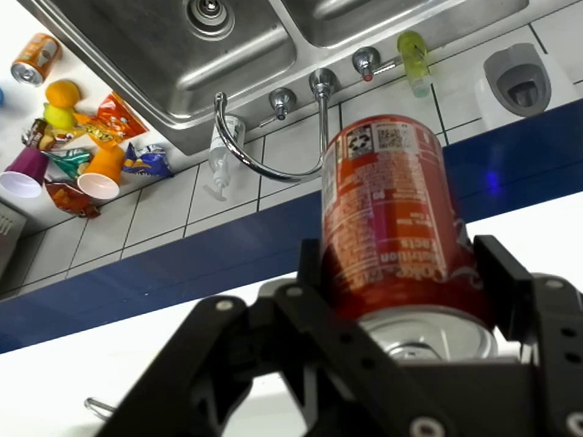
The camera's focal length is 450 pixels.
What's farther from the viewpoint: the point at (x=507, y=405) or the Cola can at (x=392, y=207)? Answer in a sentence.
Of the point at (x=507, y=405) and the Cola can at (x=392, y=207), the one farther from the camera is the Cola can at (x=392, y=207).
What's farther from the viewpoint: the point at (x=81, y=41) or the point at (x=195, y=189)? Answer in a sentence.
Of the point at (x=81, y=41) and the point at (x=195, y=189), the one farther from the camera is the point at (x=195, y=189).
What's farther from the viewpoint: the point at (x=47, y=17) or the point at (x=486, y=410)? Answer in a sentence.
Of the point at (x=47, y=17) and the point at (x=486, y=410), the one farther from the camera is the point at (x=47, y=17).
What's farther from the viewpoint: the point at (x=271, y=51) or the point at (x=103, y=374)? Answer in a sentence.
Of the point at (x=271, y=51) and the point at (x=103, y=374), the one farther from the camera is the point at (x=271, y=51).
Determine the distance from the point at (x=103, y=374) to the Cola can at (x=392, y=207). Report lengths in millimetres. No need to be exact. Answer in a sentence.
The Euclidean distance from the point at (x=103, y=374) to the Cola can at (x=392, y=207) measures 462 mm.
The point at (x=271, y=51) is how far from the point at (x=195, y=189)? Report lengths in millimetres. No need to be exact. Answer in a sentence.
The segment joining the point at (x=195, y=189) and the point at (x=271, y=51) has a length of 377 mm.
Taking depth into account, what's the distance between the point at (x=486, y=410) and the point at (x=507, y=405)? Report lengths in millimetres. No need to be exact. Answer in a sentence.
distance from the point at (x=486, y=410) to the point at (x=507, y=405) is roughly 5 mm
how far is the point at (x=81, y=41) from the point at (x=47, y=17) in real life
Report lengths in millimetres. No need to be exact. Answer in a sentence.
A straight line from the point at (x=47, y=17) to the point at (x=81, y=41) would be 67 mm long.
